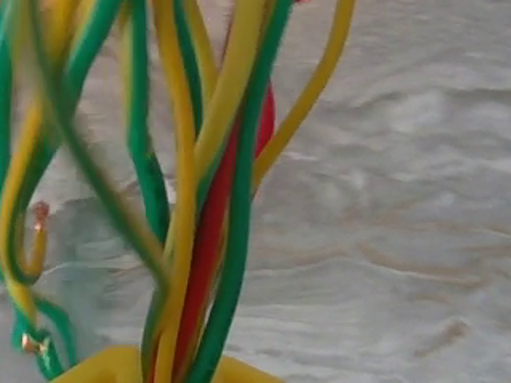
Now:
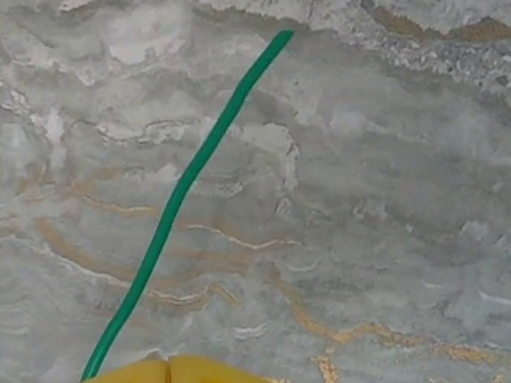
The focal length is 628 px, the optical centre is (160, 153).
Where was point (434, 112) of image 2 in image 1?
out of view
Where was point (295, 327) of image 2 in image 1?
out of view
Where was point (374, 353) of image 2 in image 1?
out of view
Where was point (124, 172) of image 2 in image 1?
[414, 202]
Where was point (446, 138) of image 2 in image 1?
out of view
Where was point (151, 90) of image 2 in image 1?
[425, 147]
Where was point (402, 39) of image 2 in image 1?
out of view
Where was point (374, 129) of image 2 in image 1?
out of view
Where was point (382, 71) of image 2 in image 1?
out of view
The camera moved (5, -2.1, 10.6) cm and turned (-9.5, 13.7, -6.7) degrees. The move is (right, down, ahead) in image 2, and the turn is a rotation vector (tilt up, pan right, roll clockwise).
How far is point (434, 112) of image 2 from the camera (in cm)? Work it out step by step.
In image 1: out of view, so can't triangulate
Estimated depth ≈ 14.2 cm
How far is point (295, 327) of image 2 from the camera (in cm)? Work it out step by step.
In image 1: out of view, so can't triangulate
Estimated depth ≈ 15.3 cm
